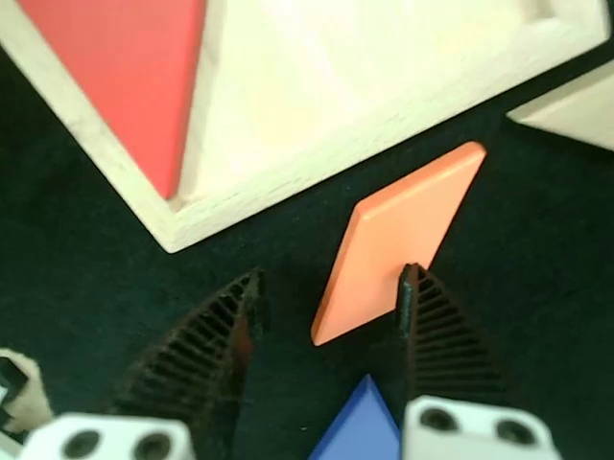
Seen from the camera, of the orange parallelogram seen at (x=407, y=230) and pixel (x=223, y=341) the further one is the orange parallelogram seen at (x=407, y=230).
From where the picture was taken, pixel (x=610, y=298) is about 14.4 cm away.
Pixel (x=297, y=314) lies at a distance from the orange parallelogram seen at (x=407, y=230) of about 4.7 cm.
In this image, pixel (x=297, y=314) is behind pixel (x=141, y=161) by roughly 3.2 cm.
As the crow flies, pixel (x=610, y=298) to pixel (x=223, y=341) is 12.8 cm.
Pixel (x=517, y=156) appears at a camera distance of 12.1 cm.
